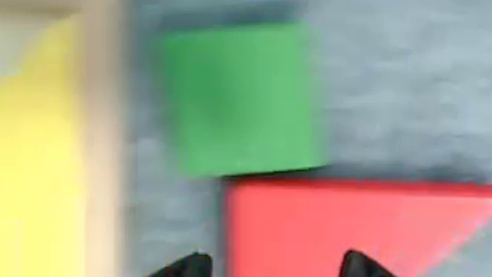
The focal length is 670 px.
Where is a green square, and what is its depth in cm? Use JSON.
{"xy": [239, 81], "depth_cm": 15.9}
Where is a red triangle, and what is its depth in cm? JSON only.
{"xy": [291, 228], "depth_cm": 16.7}
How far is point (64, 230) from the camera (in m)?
0.17
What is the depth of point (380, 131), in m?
0.17
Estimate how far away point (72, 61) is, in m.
0.16
